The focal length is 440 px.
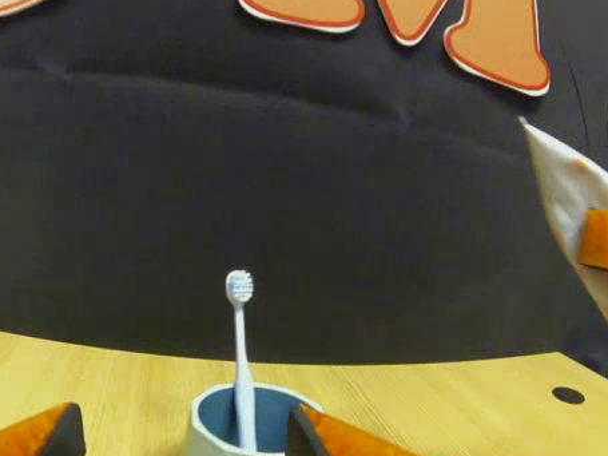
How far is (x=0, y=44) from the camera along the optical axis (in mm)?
306

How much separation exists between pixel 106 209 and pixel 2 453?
0.330 metres

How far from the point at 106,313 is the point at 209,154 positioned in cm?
22.0

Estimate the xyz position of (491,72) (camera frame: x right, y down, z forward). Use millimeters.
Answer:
(224, -190, 423)

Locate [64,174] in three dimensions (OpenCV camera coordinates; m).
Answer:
(-0.226, -0.060, 0.359)

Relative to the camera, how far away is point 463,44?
40.5cm

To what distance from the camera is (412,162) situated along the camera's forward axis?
44.2 cm

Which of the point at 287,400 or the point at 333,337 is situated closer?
the point at 287,400

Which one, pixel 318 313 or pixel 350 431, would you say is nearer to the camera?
pixel 350 431

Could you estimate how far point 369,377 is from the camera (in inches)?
19.02

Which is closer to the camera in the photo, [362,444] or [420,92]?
[362,444]

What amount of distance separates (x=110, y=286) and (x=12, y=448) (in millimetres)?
335

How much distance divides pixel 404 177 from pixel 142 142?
0.883 ft

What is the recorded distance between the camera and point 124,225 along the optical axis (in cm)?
38.8

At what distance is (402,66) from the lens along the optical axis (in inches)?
16.02

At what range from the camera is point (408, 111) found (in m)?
0.423

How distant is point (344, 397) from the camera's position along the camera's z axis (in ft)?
1.410
